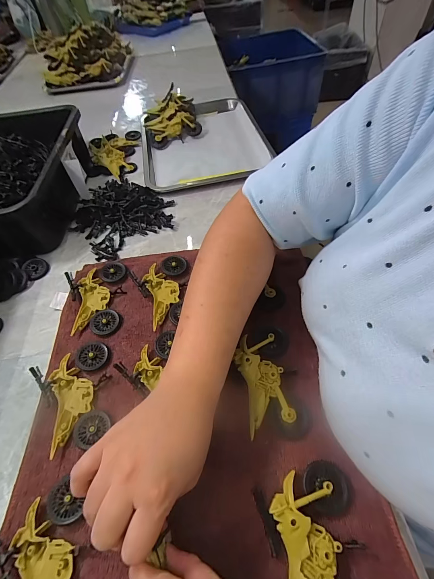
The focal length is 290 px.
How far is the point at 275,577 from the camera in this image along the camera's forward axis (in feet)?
0.73

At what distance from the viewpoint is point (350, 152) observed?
0.751 feet

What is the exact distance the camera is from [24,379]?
349mm

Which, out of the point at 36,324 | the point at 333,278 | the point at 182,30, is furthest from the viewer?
the point at 182,30

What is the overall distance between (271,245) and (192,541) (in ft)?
0.91

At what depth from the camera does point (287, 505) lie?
0.764 feet

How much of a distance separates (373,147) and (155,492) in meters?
0.29

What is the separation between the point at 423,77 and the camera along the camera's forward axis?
185 millimetres

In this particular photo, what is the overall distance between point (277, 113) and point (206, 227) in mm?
1135

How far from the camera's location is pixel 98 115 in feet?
3.43

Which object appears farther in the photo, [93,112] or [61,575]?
[93,112]

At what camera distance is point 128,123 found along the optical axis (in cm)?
82.9

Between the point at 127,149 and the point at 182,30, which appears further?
the point at 182,30

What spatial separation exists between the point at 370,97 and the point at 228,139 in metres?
0.49

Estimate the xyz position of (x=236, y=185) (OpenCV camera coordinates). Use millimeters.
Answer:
(38, -197, 545)

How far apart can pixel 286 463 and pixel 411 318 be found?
0.17 m

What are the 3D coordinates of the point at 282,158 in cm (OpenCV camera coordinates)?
(6.5, -13.0, 28.4)

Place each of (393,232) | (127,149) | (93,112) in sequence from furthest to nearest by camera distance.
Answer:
(93,112) → (127,149) → (393,232)

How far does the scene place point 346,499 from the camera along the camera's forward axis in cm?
24.2

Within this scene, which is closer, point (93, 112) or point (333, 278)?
point (333, 278)

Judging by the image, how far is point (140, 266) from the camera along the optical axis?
1.422 feet

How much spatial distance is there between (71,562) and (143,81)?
1.20m

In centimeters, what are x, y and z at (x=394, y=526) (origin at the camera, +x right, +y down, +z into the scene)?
(14.4, 19.2, 23.2)
